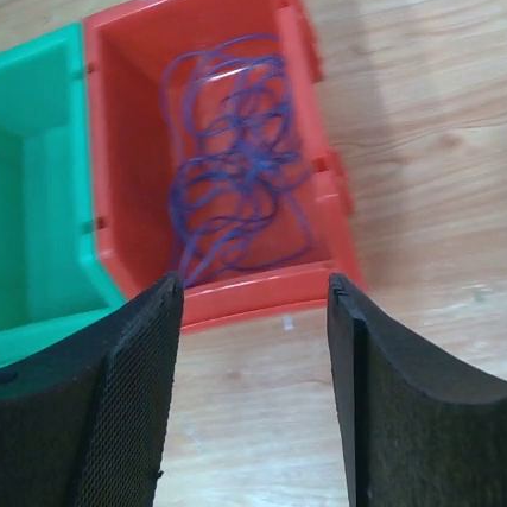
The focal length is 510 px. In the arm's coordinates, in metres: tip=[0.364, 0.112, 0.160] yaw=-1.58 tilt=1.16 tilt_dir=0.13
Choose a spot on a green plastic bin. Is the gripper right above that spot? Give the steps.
Green plastic bin: pixel (10, 284)
Spot straight below the gripper: (347, 322)
Offset right in the picture ≈ -0.220 m
Offset up in the picture ≈ 0.026 m
Picture right, in the arm's axes = (cos(yaw), sin(yaw)) = (cos(-1.58), sin(-1.58)) = (-0.009, -1.000)
Picture up, in the arm's axes = (-sin(yaw), cos(yaw)) = (1.000, -0.009)
Move = offset right × picture right + offset up × picture up = -0.220 × (-0.009, -1.000) + 0.026 × (1.000, -0.009) = (0.028, 0.220) m
New position = tip + move = (0.364, 0.112) + (0.028, 0.220) = (0.392, 0.332) m
Length of the move = √(0.028² + 0.220²) = 0.222 m
Lined up (within 0.02 m)? 0.222 ≥ 0.02, so no
